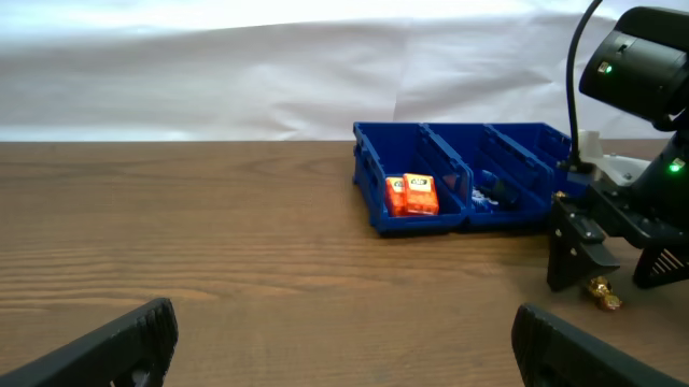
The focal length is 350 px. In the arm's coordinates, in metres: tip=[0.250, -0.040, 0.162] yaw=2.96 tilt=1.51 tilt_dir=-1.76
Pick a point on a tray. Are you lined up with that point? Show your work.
Tray: pixel (415, 225)
Spot straight below the gripper: below the picture
Error right in the picture: about 0.079 m
Error up in the picture: about 0.252 m
Picture right, in the arm's axes = (cos(yaw), sin(yaw)) = (cos(2.96), sin(2.96)) = (-0.984, 0.181)
Picture up, in the arm's axes = (-sin(yaw), cos(yaw)) = (-0.181, -0.984)
Move = error right * picture right + error up * picture up = 0.079 * (-0.984, 0.181) + 0.252 * (-0.181, -0.984) = (-0.123, -0.234) m
Goal = tip + move = (0.250, -0.040) + (-0.123, -0.234) = (0.127, -0.274) m
Distance to move = sqrt((-0.123)^2 + (-0.234)^2) = 0.264 m
Lined up (within 0.02 m)? 0.264 >= 0.02, so no
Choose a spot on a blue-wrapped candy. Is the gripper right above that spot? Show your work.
Blue-wrapped candy: pixel (481, 199)
Spot straight below the gripper: below the picture
Error right in the picture: about 0.172 m
Error up in the picture: about 0.322 m
Picture right, in the arm's axes = (cos(yaw), sin(yaw)) = (cos(2.96), sin(2.96)) = (-0.984, 0.181)
Picture up, in the arm's axes = (-sin(yaw), cos(yaw)) = (-0.181, -0.984)
Move = error right * picture right + error up * picture up = 0.172 * (-0.984, 0.181) + 0.322 * (-0.181, -0.984) = (-0.228, -0.286) m
Goal = tip + move = (0.250, -0.040) + (-0.228, -0.286) = (0.022, -0.326) m
Distance to move = sqrt((-0.228)^2 + (-0.286)^2) = 0.366 m
Lined up (within 0.02 m)? 0.366 >= 0.02, so no
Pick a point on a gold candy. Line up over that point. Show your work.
Gold candy: pixel (602, 292)
Spot straight below the gripper: below the picture
Error right in the picture: about 0.248 m
Error up in the picture: about 0.184 m
Picture right, in the arm's axes = (cos(yaw), sin(yaw)) = (cos(2.96), sin(2.96)) = (-0.984, 0.181)
Picture up, in the arm's axes = (-sin(yaw), cos(yaw)) = (-0.181, -0.984)
Move = error right * picture right + error up * picture up = 0.248 * (-0.984, 0.181) + 0.184 * (-0.181, -0.984) = (-0.277, -0.136) m
Goal = tip + move = (0.250, -0.040) + (-0.277, -0.136) = (-0.027, -0.176) m
Distance to move = sqrt((-0.277)^2 + (-0.136)^2) = 0.309 m
Lined up already (within 0.02 m)? 0.309 >= 0.02, so no
